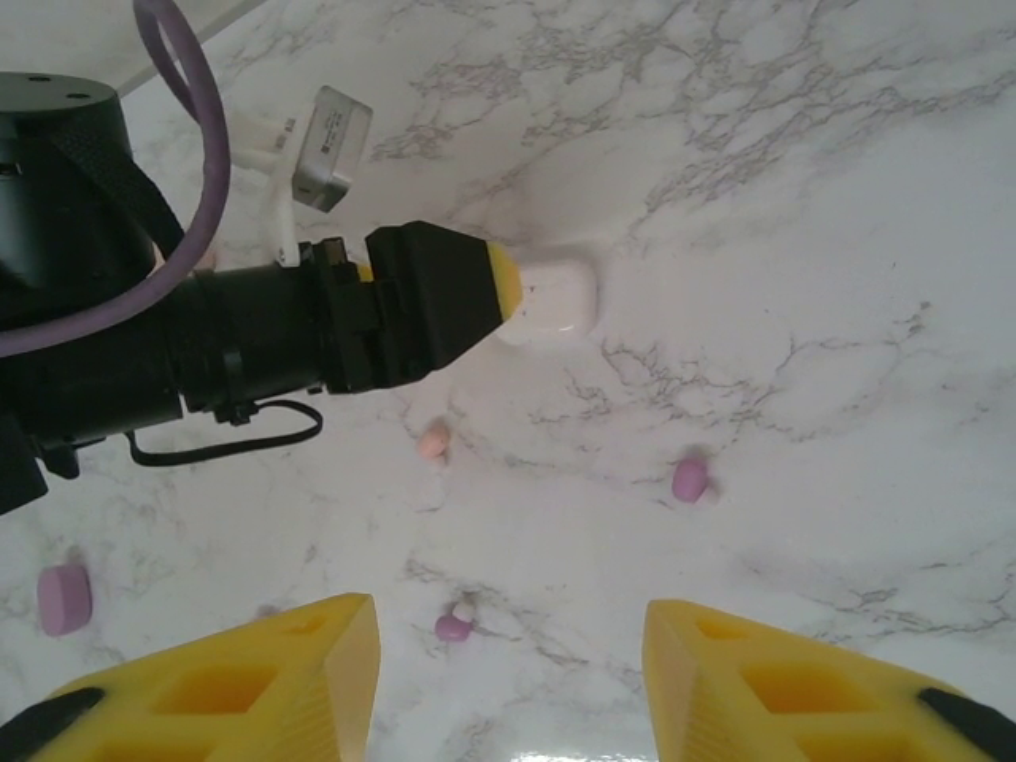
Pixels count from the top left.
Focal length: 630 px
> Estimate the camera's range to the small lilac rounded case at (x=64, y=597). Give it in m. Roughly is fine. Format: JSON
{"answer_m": 0.53}
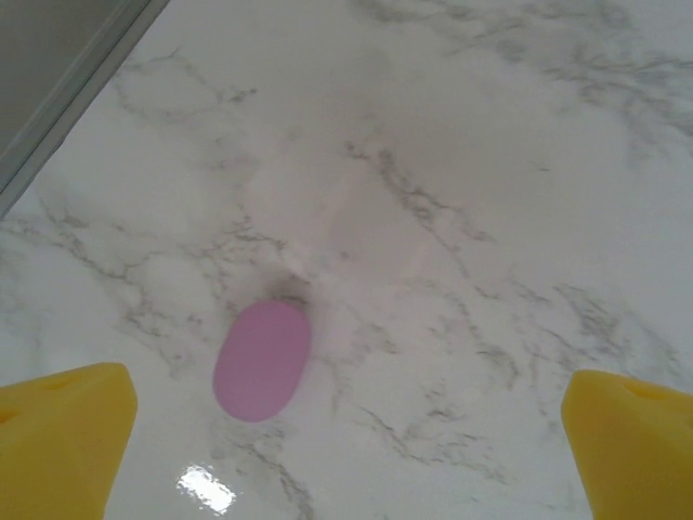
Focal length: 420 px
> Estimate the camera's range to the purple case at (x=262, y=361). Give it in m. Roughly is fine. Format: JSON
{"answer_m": 0.20}
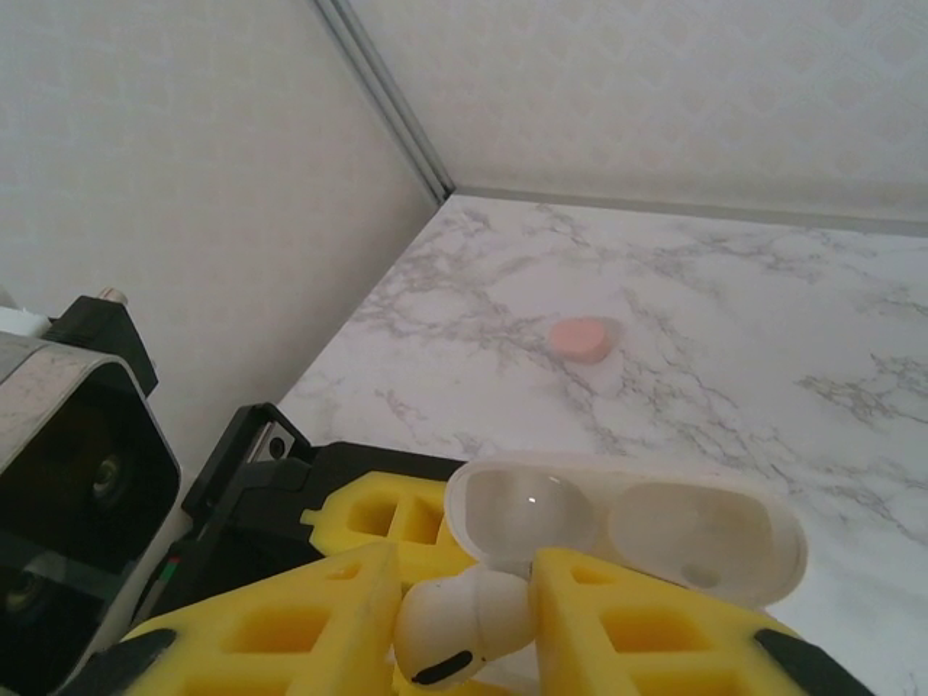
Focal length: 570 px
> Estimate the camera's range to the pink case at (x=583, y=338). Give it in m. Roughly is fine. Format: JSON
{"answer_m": 0.57}
